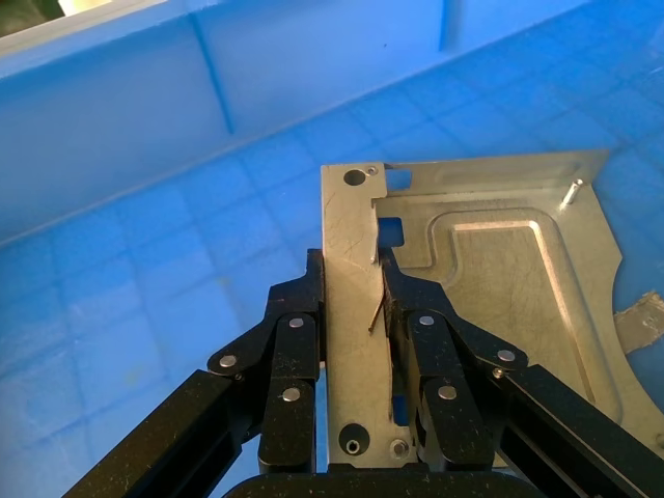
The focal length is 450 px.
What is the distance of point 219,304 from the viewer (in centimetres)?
24.0

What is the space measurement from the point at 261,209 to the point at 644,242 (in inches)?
8.52

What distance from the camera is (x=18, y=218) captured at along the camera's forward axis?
0.271 metres

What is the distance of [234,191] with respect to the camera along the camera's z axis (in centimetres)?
28.7

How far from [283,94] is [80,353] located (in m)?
0.197

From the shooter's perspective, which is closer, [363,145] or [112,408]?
[112,408]

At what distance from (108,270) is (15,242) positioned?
0.075 m

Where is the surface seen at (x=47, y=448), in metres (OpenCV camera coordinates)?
(-0.133, 0.093, 0.204)

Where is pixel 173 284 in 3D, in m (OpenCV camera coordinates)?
(-0.089, 0.020, 0.250)

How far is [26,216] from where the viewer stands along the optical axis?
0.895ft

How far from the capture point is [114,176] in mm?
282

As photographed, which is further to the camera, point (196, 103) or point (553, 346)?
point (196, 103)

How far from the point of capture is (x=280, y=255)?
0.840 feet

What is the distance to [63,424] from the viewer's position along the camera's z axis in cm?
20.9

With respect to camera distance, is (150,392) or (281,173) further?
(281,173)

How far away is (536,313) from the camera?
0.710ft

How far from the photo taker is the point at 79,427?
20.8cm

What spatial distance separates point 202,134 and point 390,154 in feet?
0.402

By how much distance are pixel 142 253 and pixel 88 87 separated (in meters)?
0.094

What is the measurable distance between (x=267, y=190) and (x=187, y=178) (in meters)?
0.057

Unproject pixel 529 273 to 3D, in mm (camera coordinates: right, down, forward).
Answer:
(99, 12, 228)
